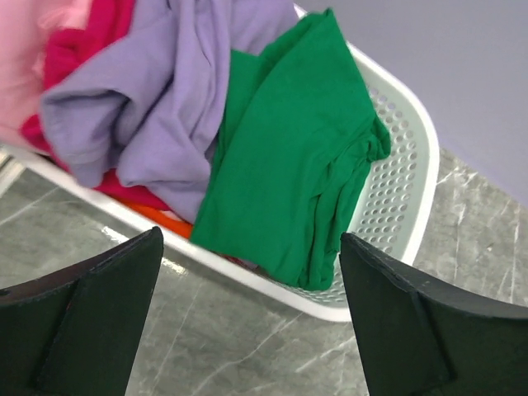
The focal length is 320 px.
Q: To approach the basket near 391,214, should a gripper at the image's centre head right or left in the picture?
A: Right
Q: Swinging the camera right or left would put the basket near 391,214 closer to the centre of view. Which is it?
A: Right
